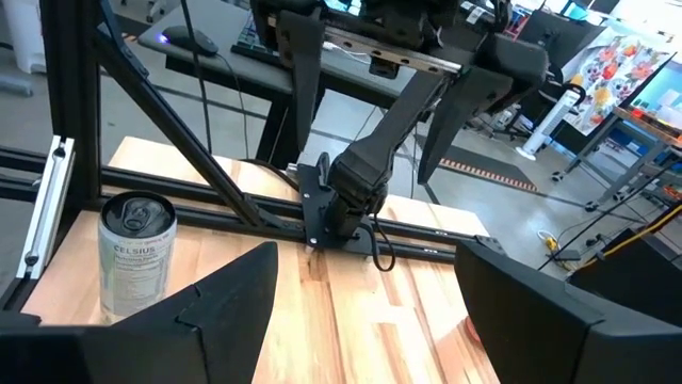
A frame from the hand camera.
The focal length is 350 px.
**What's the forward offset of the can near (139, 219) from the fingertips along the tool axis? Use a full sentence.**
The gripper's remaining advance to be level with the can near (139, 219) is 15.5 centimeters.

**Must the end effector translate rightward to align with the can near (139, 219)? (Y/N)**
N.

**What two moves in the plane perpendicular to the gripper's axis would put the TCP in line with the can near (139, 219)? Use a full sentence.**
The sideways and vertical offset from the gripper's axis to the can near (139, 219) is 17.1 centimeters left and 6.0 centimeters down.

